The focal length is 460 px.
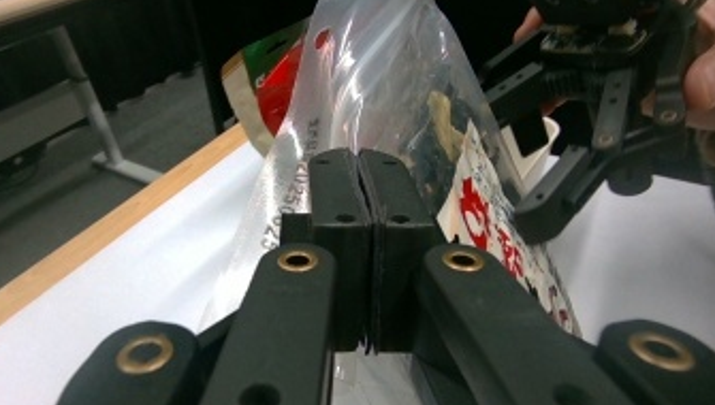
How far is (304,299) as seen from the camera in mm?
67

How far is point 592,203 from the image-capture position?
46.0 centimetres

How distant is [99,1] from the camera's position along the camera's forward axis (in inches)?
47.84

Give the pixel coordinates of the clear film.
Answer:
[372,52]

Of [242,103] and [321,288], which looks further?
[242,103]

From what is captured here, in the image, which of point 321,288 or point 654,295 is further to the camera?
point 654,295

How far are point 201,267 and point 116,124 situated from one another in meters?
2.142

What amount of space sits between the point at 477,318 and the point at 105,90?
2.615m

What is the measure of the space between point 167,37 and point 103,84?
1.530 feet

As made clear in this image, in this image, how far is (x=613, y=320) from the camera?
0.353 m

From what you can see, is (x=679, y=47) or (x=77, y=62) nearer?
(x=679, y=47)

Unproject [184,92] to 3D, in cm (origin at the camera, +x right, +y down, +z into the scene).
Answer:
(-95.6, -60.7, 250.1)

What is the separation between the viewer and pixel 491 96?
0.247m

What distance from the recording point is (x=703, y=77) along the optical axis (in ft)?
0.691

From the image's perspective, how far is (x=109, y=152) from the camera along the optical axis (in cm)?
181.6

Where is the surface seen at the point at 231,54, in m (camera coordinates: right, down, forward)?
(-0.423, -0.497, 1.531)

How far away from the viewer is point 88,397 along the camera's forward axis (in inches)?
2.00

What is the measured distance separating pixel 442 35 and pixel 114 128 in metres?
2.390
